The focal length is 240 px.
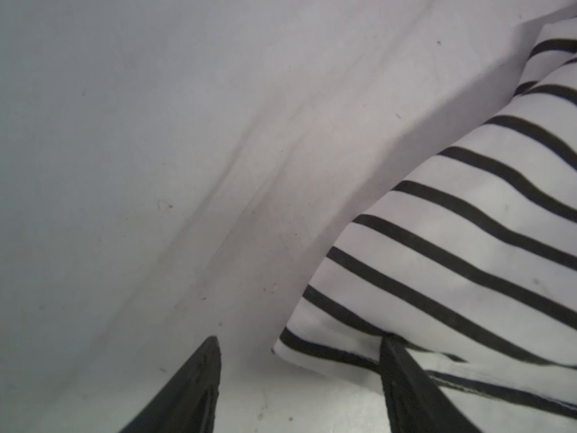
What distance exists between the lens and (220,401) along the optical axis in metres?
0.111

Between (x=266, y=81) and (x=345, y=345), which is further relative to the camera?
(x=266, y=81)

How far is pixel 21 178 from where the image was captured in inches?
4.95

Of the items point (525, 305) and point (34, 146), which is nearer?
point (525, 305)

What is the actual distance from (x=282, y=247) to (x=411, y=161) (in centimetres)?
7.1

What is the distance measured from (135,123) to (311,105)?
0.086 metres

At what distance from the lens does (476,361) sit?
0.091 meters

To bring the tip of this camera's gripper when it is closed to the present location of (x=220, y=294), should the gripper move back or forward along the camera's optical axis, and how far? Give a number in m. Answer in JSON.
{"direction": "forward", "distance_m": 0.020}

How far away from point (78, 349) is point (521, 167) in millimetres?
198

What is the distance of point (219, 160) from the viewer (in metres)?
0.118

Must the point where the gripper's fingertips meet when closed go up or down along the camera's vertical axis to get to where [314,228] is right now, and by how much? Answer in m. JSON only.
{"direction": "up", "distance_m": 0.044}

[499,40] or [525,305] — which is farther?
[499,40]

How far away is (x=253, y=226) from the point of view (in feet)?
0.376

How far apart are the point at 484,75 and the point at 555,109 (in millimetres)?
36

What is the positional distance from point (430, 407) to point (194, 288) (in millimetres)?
98

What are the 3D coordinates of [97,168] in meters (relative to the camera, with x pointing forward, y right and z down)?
(0.123, -0.091, -0.022)

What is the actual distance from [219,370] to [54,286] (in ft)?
0.294

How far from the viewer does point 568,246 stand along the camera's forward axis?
0.080m

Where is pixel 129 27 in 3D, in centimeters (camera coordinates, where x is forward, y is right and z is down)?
(12.6, -7.9, -8.9)

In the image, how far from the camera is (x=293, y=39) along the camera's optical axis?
118 millimetres

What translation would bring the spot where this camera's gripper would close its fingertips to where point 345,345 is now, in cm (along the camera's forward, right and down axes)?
(0.1, 1.7, -0.2)

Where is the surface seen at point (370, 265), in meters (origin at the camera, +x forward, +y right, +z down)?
(0.093, 0.032, 0.018)

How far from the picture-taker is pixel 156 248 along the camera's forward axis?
0.387 feet

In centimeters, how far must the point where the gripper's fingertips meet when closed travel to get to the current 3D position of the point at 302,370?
2.0

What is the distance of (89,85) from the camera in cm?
12.6
